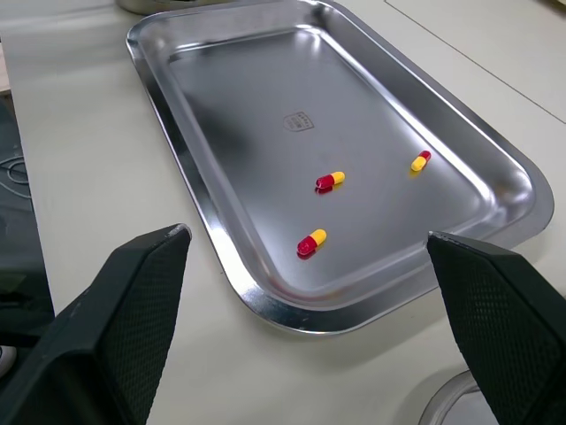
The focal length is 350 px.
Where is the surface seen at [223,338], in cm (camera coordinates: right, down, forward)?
(-3.0, 6.0, 16.8)

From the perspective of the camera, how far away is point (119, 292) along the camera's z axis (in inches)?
2.45

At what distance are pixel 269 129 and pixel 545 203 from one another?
0.602ft

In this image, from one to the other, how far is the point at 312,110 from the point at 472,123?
11.7cm

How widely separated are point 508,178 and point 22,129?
0.338 metres

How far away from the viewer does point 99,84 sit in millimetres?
278

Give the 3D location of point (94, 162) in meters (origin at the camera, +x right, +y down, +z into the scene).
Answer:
(-0.128, -0.035, 0.230)

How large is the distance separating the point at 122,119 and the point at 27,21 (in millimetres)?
187

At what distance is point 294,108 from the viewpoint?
273 mm

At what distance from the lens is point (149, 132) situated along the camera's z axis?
0.815 ft

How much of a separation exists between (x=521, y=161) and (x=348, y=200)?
114 mm

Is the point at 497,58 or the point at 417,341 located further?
the point at 497,58

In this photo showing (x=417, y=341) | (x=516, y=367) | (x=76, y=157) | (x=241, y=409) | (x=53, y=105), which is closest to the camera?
(x=516, y=367)

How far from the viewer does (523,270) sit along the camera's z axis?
2.79 inches

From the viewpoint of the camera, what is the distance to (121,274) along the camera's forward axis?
0.067 m

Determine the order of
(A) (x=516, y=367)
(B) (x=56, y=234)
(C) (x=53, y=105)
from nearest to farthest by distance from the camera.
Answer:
(A) (x=516, y=367), (B) (x=56, y=234), (C) (x=53, y=105)

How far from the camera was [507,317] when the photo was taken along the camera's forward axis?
0.222 ft

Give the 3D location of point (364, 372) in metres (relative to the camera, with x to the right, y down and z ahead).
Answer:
(0.038, 0.075, 0.163)

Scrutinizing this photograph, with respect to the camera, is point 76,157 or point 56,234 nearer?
point 56,234

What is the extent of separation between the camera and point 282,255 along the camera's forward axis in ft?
0.646

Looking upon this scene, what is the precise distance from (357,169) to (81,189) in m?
0.182

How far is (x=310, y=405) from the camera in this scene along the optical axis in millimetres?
153

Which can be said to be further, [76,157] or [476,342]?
[76,157]
